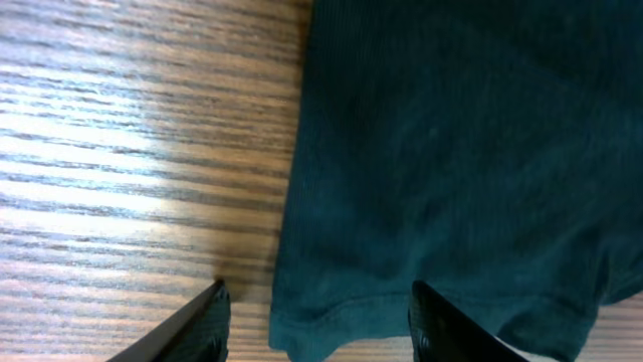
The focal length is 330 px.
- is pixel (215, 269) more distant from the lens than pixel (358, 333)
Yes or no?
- No
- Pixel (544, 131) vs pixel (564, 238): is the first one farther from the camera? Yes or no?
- No
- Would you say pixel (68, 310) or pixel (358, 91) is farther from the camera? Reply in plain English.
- Pixel (68, 310) is deeper.
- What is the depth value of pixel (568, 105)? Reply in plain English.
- Pixel (568, 105) sits about 7.5 centimeters away.
